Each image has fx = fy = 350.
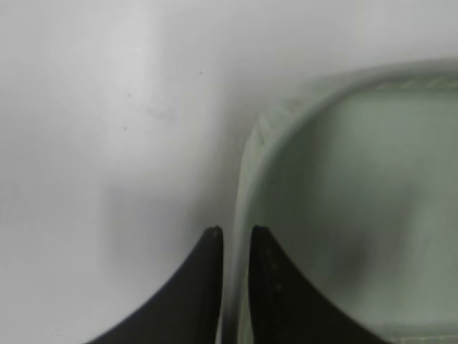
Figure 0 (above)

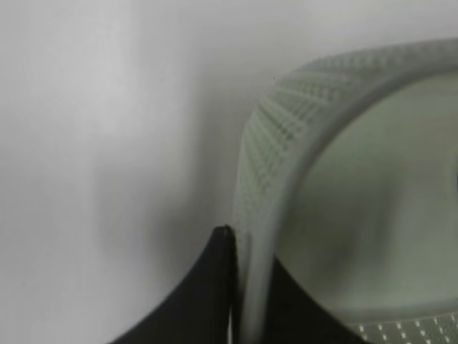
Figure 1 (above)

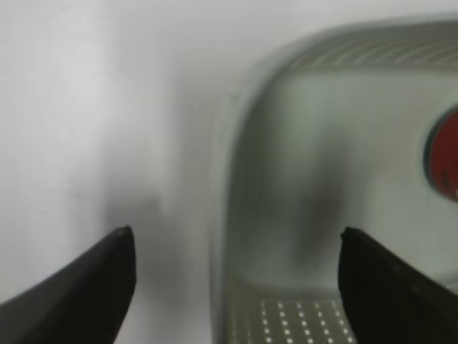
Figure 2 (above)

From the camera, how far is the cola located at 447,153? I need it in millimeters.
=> about 176 millimeters
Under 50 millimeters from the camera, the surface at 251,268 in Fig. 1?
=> no
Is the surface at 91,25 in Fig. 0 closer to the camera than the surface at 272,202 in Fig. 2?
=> yes
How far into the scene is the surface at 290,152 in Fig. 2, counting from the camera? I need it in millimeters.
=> about 171 millimeters
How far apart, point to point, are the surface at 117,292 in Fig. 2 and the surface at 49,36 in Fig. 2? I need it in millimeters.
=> about 105 millimeters
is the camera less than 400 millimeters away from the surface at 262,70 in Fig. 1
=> yes
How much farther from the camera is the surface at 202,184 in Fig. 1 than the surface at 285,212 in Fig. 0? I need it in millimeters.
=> 32 millimeters
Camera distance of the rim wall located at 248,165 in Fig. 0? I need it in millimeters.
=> about 159 millimeters
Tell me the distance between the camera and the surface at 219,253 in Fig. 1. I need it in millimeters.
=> about 97 millimeters
